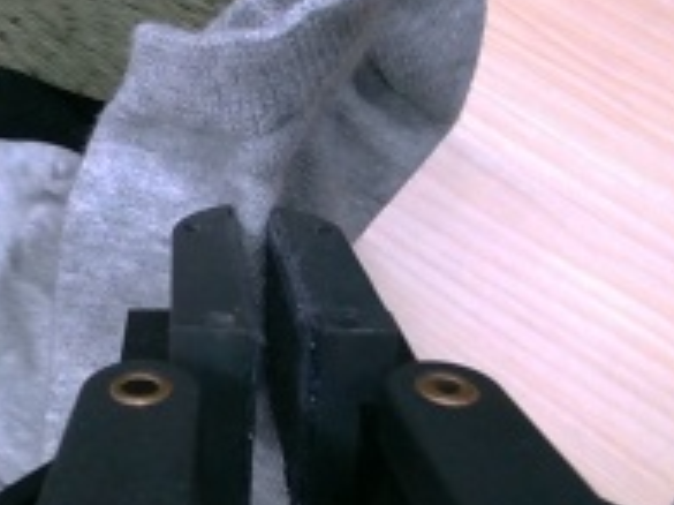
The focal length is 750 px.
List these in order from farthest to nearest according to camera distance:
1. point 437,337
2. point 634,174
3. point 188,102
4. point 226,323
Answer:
point 634,174
point 437,337
point 188,102
point 226,323

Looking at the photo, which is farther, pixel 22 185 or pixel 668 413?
pixel 668 413

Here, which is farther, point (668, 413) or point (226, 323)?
point (668, 413)

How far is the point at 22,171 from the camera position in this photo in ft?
0.897

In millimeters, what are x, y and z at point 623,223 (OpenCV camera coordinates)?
(119, -13, 352)

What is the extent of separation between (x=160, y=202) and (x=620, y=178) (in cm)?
27.9

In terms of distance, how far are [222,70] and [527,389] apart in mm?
256

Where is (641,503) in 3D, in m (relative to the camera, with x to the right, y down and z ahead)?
(0.114, 0.097, 0.323)

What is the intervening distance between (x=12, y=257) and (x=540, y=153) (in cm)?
23.2

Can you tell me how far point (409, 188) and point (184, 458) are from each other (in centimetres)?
28.9

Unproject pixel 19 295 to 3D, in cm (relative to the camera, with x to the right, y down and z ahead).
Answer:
(-11.6, 1.6, 25.9)

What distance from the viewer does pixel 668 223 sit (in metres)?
0.354

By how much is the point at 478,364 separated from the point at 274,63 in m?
0.245

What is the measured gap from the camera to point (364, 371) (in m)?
0.081

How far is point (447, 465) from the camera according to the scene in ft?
0.215

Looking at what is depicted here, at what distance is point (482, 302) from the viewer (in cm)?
33.6

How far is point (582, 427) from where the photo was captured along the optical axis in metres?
0.327

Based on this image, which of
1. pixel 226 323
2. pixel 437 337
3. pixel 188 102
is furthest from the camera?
pixel 437 337

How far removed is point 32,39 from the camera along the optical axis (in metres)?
0.338

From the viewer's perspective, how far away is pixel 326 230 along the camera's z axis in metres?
0.110

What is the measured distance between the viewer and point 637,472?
12.80 inches

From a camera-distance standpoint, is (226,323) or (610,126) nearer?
(226,323)

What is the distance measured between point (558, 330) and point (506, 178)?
6.9 centimetres
